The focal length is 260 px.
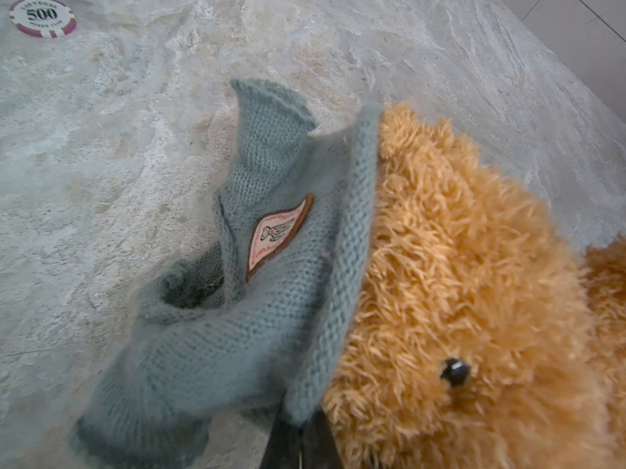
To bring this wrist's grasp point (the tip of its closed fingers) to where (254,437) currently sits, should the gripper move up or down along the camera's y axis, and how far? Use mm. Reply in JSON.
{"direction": "down", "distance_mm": 45}

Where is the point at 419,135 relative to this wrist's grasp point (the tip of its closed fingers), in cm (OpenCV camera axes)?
(4.2, -8.7, 0.3)

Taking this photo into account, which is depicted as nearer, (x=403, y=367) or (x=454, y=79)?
(x=403, y=367)

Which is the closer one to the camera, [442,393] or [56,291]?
[442,393]

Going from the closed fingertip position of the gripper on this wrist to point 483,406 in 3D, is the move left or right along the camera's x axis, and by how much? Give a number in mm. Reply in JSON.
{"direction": "right", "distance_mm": 50}

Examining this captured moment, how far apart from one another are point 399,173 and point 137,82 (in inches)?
8.73

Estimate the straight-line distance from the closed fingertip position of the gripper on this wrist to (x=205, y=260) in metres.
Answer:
0.091

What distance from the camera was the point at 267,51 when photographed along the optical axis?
26.4 cm

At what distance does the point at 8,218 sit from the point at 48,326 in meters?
0.066

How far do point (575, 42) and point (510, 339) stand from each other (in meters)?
0.685

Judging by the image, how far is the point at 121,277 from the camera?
14.4 cm

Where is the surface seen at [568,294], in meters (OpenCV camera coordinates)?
(0.074, 0.017, 0.079)

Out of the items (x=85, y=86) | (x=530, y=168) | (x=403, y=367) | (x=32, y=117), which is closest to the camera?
(x=403, y=367)

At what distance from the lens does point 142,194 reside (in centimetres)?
16.8

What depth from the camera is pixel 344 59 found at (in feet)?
0.971

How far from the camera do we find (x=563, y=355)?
0.072m

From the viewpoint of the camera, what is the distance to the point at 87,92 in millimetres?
187

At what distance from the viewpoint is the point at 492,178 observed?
8.8 centimetres

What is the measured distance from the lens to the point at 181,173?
0.182 meters

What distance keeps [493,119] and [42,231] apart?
439 mm

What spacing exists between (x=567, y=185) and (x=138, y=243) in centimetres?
44.2

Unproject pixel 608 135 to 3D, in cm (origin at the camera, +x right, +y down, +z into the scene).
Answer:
(42.5, -13.2, 40.9)

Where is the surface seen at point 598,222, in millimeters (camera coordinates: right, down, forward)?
(320, -12, 313)

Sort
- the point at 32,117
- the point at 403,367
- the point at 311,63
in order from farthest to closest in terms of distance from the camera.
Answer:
the point at 311,63, the point at 32,117, the point at 403,367

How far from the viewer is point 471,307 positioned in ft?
0.237

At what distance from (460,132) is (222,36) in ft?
0.861

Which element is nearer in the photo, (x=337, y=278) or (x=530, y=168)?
(x=337, y=278)
